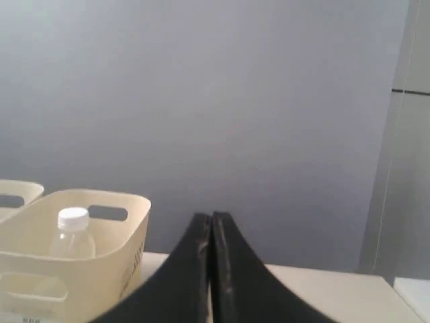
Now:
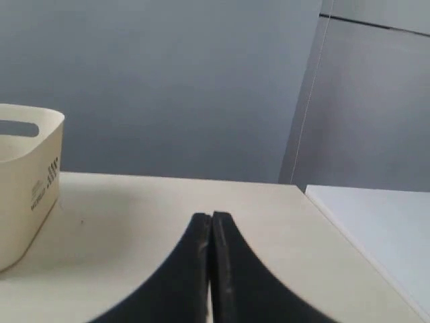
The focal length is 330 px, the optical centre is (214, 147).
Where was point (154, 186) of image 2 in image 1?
hidden
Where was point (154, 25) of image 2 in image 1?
[228, 113]
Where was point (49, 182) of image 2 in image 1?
[134, 268]
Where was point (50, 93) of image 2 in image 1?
[136, 175]
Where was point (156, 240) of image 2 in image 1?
out of view
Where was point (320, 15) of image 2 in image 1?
[392, 90]
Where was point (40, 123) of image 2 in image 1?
[129, 208]
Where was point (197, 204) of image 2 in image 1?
hidden
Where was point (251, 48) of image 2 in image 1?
[321, 128]
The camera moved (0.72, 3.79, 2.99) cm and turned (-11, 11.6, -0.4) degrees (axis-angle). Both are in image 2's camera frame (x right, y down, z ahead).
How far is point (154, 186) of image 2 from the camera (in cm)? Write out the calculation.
Same point in image 1: hidden, so can't triangulate
Depth ≈ 63.4 cm
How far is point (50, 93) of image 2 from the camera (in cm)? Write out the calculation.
Same point in image 1: (136, 175)
Lens distortion: small
With the camera's turn undone = (136, 175) rotated by (11, -11.6, 0.4) degrees = (60, 110)
Disparity in y = 110 − 93 = 17 px
Pixels from centre = 110 − 147 = -37 px
Depth = (focal length × move down − pixels from centre × move ahead) / disparity = (330 × 3.79 − (-37) × 2.99) / 17 = (1250.7 − (-110.63)) / 17 = 1361.33 / 17 = 80.1 cm
